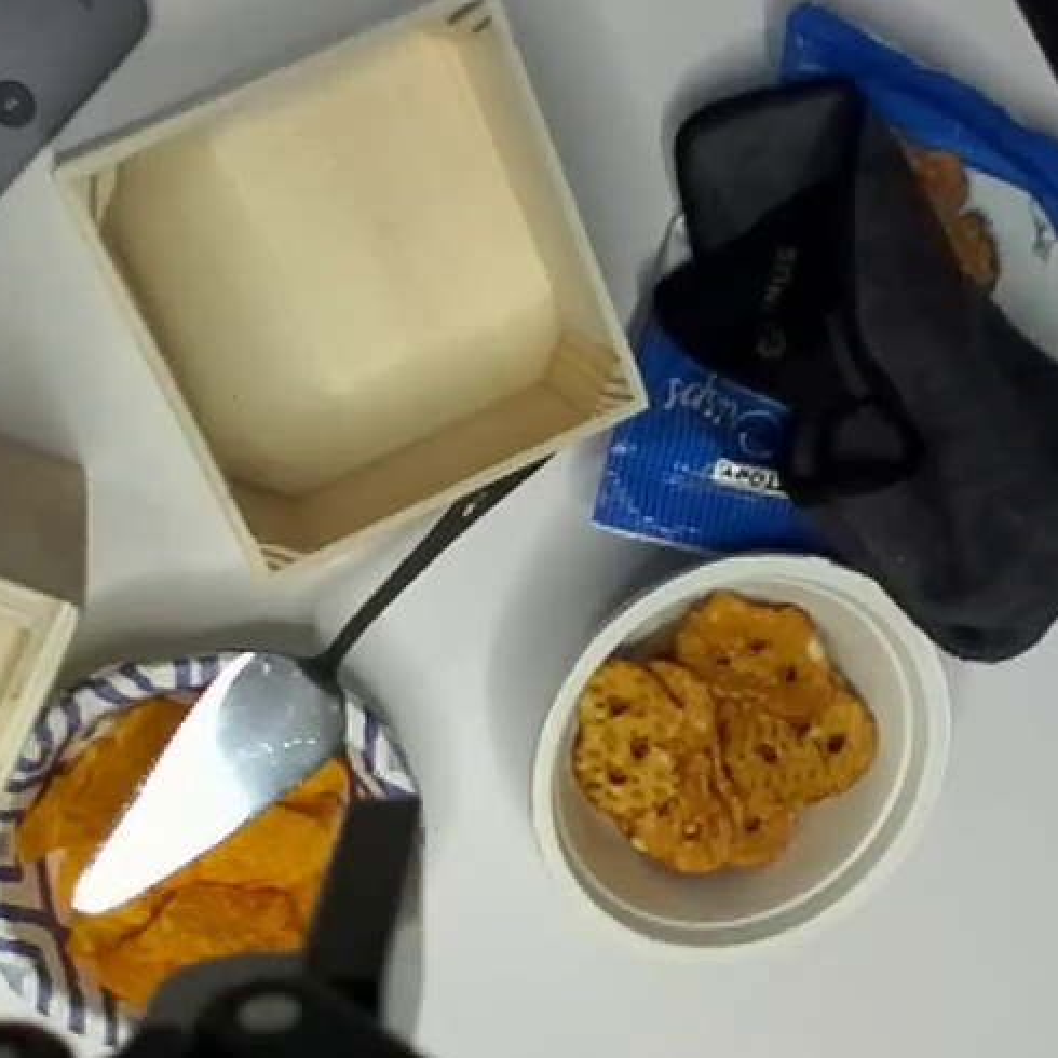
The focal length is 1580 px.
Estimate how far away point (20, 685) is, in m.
0.388
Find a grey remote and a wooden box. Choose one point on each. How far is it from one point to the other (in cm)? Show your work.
Grey remote: at (3, 59), depth ≈ 45.7 cm
Wooden box: at (329, 225), depth ≈ 50.1 cm
Offset across the image ≈ 9.5 cm
Depth offset = 50.1 − 45.7 = 4.4 cm
Straight-line distance = √(offset across the image² + depth offset²) = √(9.5² + 4.4²) = 10.5 cm
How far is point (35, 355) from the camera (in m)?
0.491
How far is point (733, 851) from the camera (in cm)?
59.6
